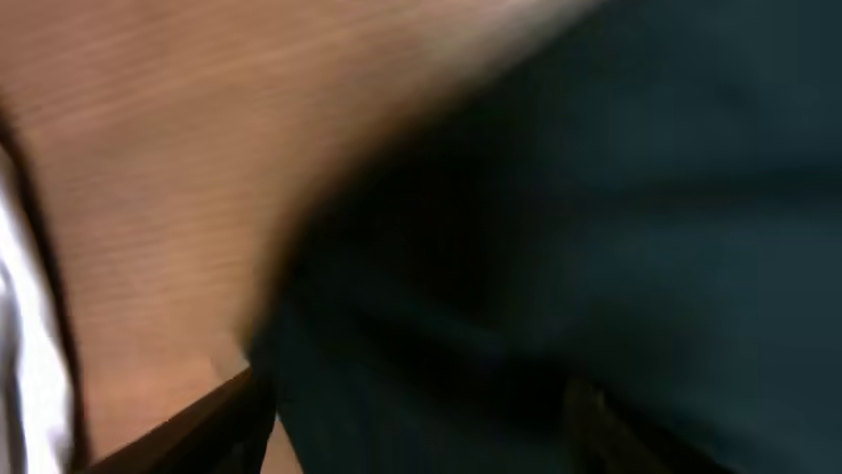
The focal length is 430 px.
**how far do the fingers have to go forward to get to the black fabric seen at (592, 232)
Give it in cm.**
3.9

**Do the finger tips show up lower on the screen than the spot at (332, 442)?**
no

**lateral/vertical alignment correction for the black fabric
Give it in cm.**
4.9 right and 2.0 up

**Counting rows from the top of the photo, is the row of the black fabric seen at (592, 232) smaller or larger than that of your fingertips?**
smaller

